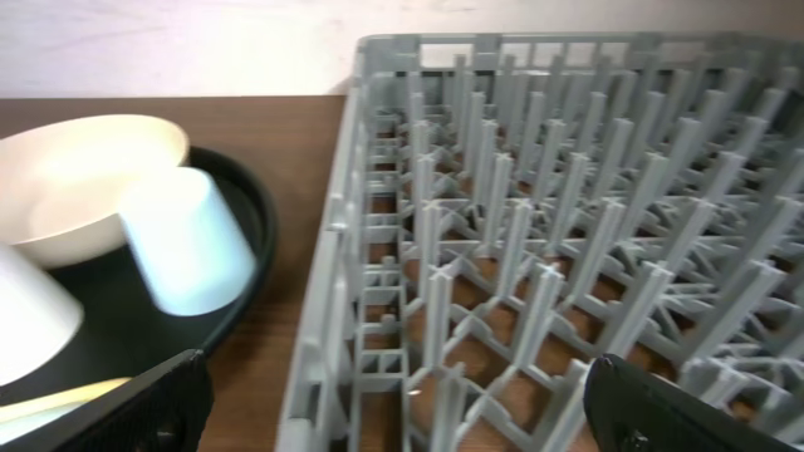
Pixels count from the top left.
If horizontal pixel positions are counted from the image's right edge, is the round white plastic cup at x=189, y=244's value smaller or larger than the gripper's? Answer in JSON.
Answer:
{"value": "larger"}
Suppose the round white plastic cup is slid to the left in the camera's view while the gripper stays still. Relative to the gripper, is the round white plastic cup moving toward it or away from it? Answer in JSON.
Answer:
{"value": "away from it"}
